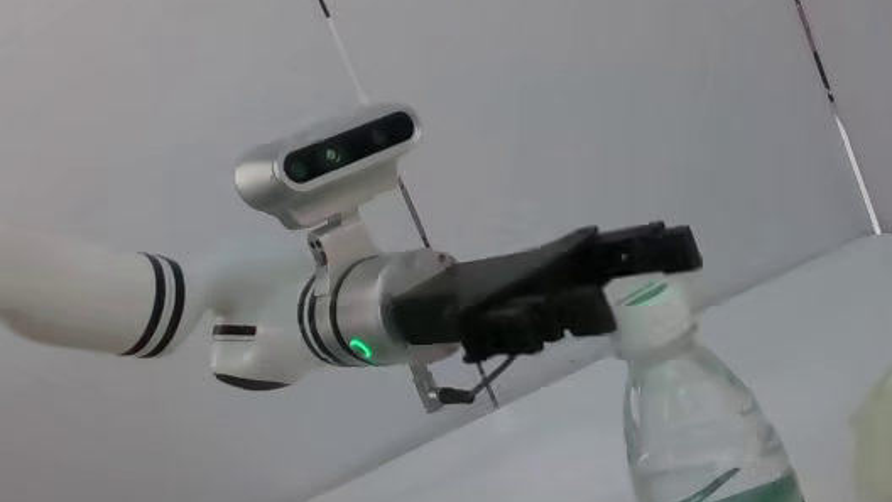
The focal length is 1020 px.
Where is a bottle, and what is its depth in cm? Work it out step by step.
Pixel: (718, 496)
Opposite edges: (637, 497), (781, 443)
Apparent size = sqrt((781 - 637)**2 + (497 - 443)**2) = 154 px
Physical size ~ 5.7 cm
Distance from the camera = focal length * physical size / apparent size = 1020 * 5.7 / 154 = 37.8 cm
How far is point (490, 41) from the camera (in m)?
0.895
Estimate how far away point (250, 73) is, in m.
0.853
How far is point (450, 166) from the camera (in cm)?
89.9
